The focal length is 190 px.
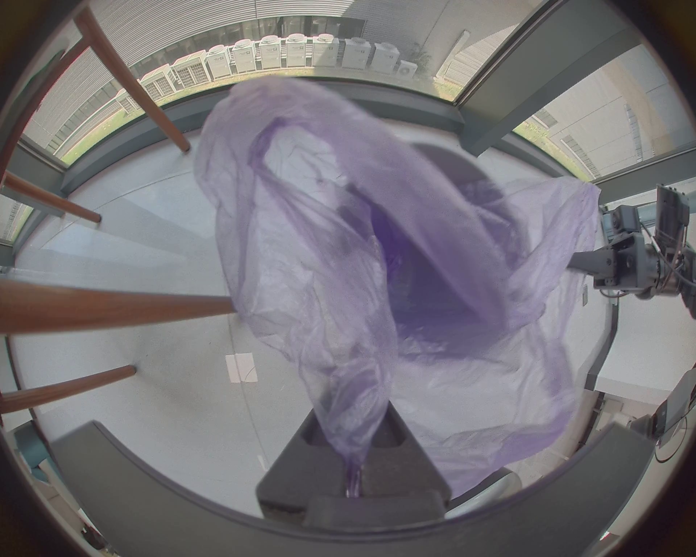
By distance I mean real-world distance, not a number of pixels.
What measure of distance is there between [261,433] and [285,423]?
6.6 centimetres

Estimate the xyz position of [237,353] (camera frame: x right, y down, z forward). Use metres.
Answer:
(-0.219, 0.146, 0.326)

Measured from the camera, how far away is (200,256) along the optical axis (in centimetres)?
32.0

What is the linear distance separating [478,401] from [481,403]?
1.8 cm

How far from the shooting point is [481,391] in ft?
1.372

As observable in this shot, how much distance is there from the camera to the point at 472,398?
16.26 inches

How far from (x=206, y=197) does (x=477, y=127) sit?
0.708 metres

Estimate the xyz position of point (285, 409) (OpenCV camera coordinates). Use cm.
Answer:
(-13.0, 27.2, 33.6)

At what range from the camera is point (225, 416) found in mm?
310

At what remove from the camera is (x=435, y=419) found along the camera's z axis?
39.2 cm

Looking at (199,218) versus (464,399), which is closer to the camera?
(199,218)

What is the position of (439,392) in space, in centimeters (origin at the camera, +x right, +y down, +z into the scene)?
(22.6, 28.1, 39.6)

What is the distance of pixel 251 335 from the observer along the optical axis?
0.334 m

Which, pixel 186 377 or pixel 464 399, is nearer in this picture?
pixel 186 377

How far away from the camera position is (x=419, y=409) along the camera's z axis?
38.6cm

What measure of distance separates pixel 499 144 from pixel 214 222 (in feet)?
2.980

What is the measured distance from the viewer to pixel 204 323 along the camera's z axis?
0.317 metres

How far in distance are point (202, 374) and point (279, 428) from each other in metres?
0.202

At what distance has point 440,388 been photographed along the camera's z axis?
39.5cm

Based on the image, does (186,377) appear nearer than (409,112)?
Yes

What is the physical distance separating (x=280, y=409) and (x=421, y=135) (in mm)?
767
